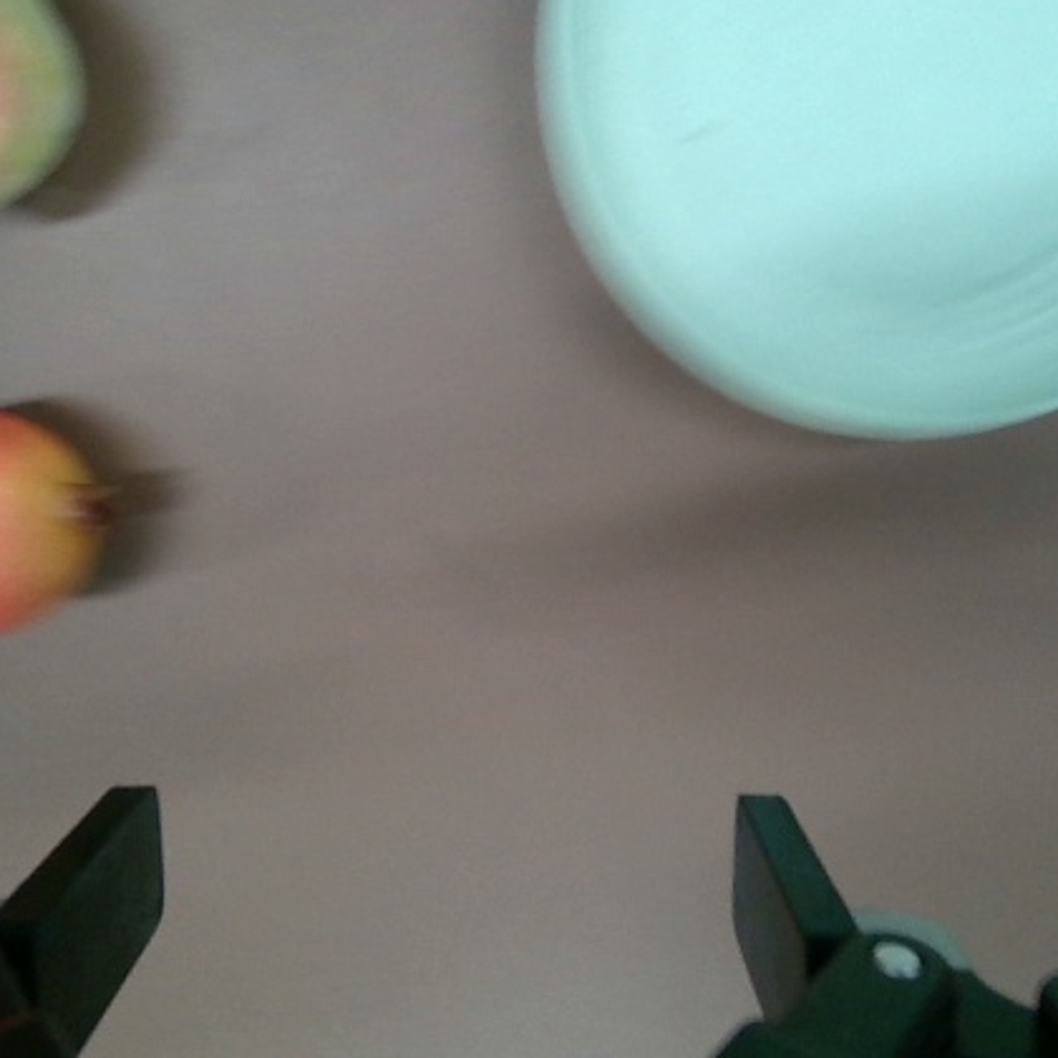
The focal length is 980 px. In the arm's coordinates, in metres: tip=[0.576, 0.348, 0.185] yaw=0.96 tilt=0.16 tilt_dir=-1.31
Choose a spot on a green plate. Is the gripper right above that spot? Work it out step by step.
Green plate: at (925, 132)
Where the gripper would land: (540, 497)
Gap right in the picture ~ 0.121 m
Gap up in the picture ~ 0.122 m
Picture right, in the arm's axes = (cos(yaw), sin(yaw)) = (cos(0.96), sin(0.96)) = (0.574, 0.819)
Picture up, in the arm's axes = (-sin(yaw), cos(yaw)) = (-0.819, 0.574)
Move = gap right * picture right + gap up * picture up = 0.121 * (0.574, 0.819) + 0.122 * (-0.819, 0.574) = (-0.030, 0.169) m
New position = tip + move = (0.576, 0.348) + (-0.030, 0.169) = (0.546, 0.517) m
Length of the move = sqrt((-0.030)**2 + 0.169**2) = 0.172 m
Lined up (within 0.02 m)? 0.172 >= 0.02, so no
